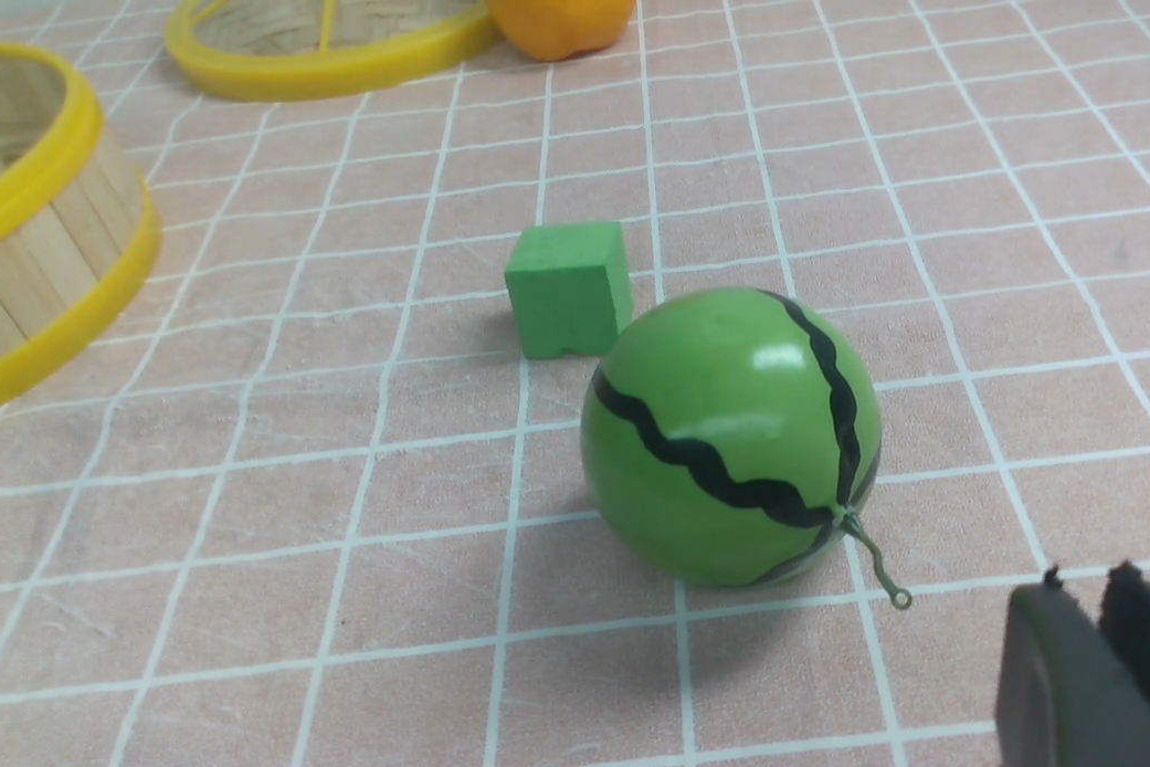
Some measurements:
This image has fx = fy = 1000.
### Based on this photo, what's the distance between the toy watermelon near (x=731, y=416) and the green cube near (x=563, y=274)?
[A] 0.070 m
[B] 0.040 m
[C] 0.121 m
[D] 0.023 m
[C]

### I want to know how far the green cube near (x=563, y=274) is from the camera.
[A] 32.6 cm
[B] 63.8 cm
[A]

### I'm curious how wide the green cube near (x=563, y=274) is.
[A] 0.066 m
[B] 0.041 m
[B]

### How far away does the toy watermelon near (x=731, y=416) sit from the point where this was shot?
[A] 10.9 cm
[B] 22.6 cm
[B]

